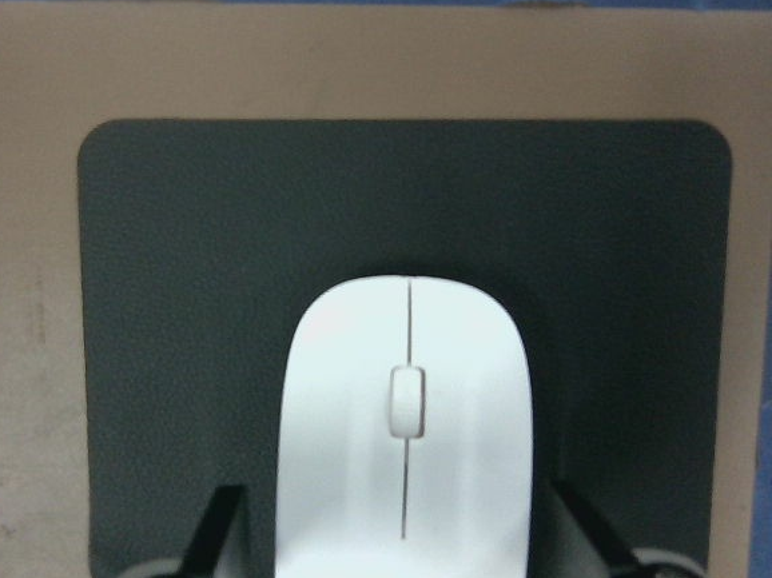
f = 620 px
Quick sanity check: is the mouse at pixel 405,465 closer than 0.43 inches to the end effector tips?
No.
